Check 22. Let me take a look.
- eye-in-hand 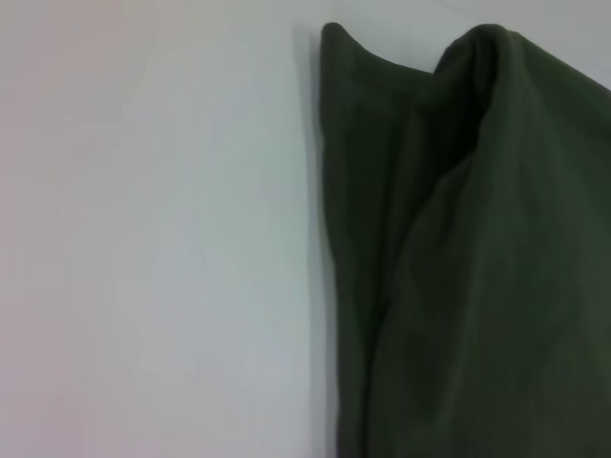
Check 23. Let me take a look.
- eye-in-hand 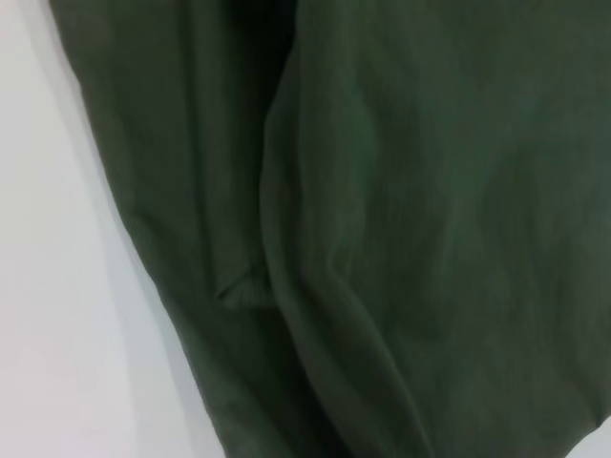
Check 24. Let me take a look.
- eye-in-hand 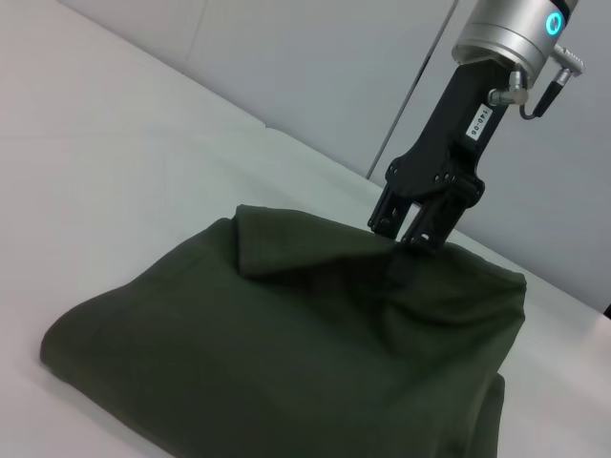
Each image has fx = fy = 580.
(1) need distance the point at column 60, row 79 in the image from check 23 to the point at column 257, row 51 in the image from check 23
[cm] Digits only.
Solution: 6.8
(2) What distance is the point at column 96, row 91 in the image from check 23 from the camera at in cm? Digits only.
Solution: 18.8
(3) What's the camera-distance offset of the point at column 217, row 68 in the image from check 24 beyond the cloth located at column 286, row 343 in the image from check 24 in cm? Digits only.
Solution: 58.1
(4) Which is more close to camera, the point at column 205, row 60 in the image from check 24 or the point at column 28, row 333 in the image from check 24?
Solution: point at column 28, row 333 in the image from check 24
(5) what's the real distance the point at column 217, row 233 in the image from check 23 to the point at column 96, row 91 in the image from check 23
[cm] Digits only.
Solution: 6.1
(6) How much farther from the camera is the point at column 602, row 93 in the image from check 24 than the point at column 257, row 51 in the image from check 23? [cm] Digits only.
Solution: 53.1
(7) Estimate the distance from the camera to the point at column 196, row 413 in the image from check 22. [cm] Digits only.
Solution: 18.5
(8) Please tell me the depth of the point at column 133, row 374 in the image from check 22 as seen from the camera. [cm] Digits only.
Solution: 18.3
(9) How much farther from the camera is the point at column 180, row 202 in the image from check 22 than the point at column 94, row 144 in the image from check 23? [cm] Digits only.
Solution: 2.9
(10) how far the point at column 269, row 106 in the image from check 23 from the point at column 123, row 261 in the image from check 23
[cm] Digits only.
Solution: 7.6
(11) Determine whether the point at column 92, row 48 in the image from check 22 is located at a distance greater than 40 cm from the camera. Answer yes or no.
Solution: No
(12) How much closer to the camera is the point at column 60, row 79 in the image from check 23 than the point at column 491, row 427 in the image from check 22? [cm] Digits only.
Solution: 3.9
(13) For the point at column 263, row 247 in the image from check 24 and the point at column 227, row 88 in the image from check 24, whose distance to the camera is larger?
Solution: point at column 227, row 88 in the image from check 24
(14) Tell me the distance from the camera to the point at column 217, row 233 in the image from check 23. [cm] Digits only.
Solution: 20.5
